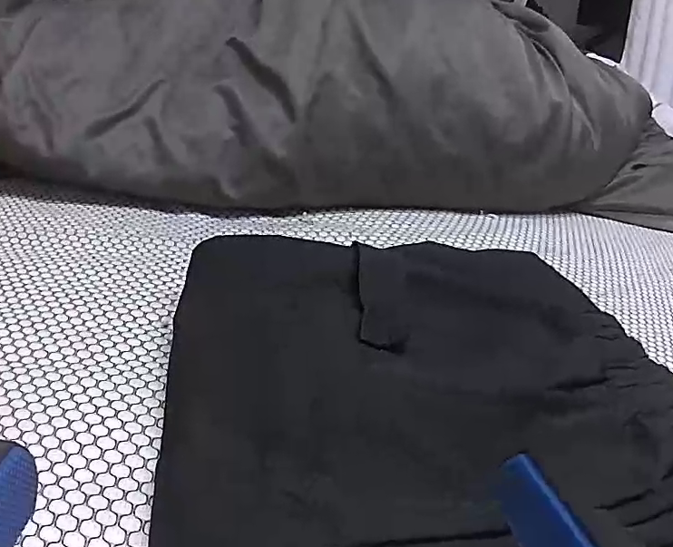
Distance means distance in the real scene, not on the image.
Length of the straight line joining pixel (238,415) and pixel (525,136)? Roughly is fine.
They're about 51 cm apart.
I want to know how far pixel (525,136) is from the camera. Roughly is fine.
Looks like 63 cm.
How far is pixel (238,415) from me, looking through this camera? Roughly is fine.
Somewhere near 28 cm.
